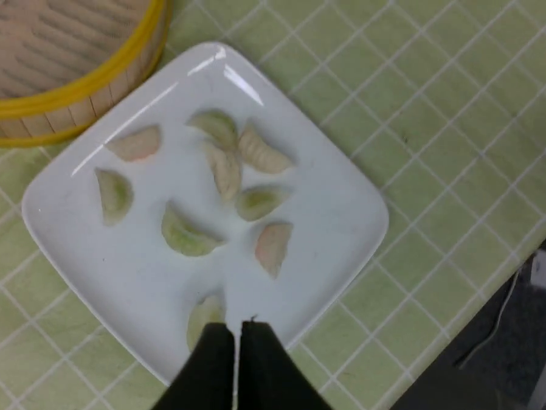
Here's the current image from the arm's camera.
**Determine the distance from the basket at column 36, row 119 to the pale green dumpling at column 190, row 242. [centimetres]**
Just about 14.9 cm.

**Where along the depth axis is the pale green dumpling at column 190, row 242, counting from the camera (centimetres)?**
43.8 cm or so.

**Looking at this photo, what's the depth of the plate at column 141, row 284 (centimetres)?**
It's 44.0 cm away.

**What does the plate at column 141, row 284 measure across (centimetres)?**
I'd say 23.9 cm.

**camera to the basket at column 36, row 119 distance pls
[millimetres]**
Around 414 mm.

